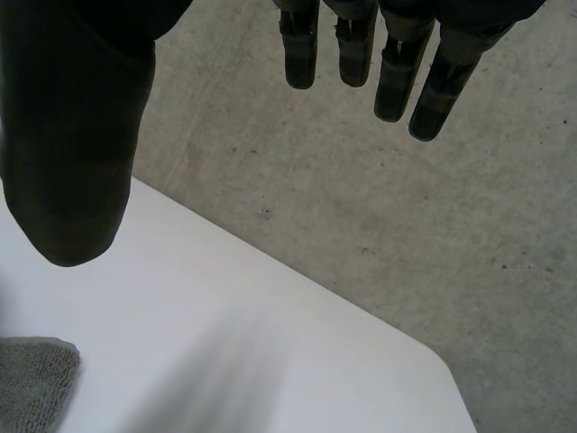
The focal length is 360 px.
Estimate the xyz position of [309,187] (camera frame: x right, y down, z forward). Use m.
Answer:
(0.046, -0.050, 0.678)

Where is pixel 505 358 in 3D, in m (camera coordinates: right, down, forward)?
(0.424, 0.280, 0.678)

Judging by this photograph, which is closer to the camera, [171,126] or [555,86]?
[555,86]

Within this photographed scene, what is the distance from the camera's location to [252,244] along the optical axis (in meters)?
0.720

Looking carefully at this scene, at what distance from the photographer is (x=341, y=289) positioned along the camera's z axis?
0.708 metres

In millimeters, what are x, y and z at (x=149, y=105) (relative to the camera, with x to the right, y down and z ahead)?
(-270, -214, 702)

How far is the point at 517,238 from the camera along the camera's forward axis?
2.073ft

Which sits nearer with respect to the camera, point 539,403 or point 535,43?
point 535,43

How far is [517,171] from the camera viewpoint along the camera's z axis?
0.610 m

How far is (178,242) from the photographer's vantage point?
59.3 centimetres

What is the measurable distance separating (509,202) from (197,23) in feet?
2.135

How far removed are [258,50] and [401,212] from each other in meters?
0.397

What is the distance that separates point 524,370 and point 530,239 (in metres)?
0.261

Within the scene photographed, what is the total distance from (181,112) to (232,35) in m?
0.172

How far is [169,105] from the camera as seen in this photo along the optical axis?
69.3cm

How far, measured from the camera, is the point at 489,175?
0.619m

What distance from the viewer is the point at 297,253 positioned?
710 millimetres

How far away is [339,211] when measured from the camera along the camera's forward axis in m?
0.678

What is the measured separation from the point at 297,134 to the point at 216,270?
0.937 feet

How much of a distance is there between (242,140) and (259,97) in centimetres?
8.5
